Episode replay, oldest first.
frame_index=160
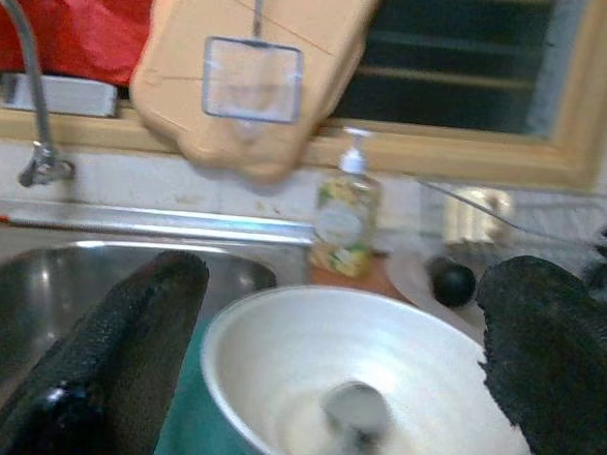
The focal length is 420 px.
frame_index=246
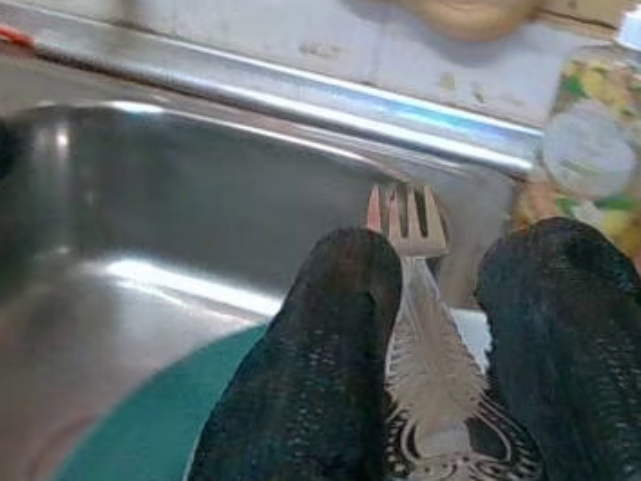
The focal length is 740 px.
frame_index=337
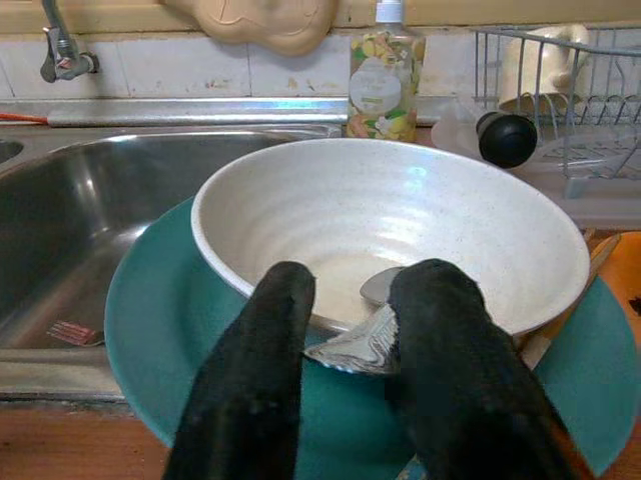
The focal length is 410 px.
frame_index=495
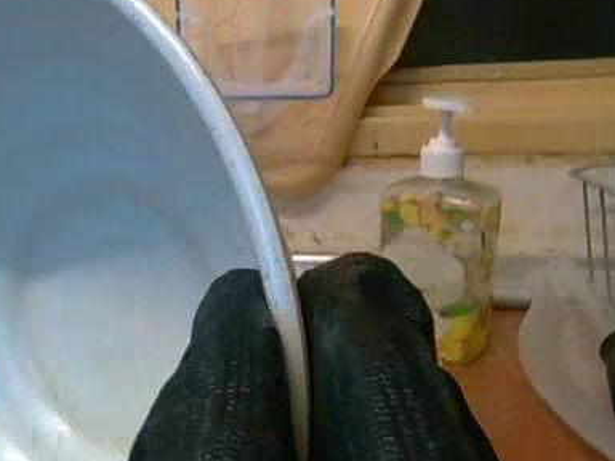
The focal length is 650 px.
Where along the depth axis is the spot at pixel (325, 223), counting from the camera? around 58.3 centimeters
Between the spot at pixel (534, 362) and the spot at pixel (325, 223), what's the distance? around 21.8 centimeters
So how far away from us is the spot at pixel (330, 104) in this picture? around 53.9 centimeters
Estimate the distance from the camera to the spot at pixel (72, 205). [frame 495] around 15.3 centimeters
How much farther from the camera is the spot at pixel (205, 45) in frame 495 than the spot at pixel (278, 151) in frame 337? 27.9 centimeters
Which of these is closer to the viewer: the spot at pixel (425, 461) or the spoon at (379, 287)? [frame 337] the spot at pixel (425, 461)
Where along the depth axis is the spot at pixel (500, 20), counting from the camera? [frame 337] around 51.0 centimeters
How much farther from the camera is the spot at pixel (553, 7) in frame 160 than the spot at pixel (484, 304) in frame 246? 53.9 centimeters
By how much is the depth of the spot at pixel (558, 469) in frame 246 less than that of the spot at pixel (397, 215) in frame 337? 17.3 centimeters
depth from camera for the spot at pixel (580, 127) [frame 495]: around 54.7 centimeters
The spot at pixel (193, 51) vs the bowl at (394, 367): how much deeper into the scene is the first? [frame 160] around 30.2 centimeters
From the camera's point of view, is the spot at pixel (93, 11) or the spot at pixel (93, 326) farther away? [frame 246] the spot at pixel (93, 11)
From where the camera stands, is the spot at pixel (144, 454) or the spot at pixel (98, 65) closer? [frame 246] the spot at pixel (144, 454)
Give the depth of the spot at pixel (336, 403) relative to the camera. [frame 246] around 6.5 centimeters
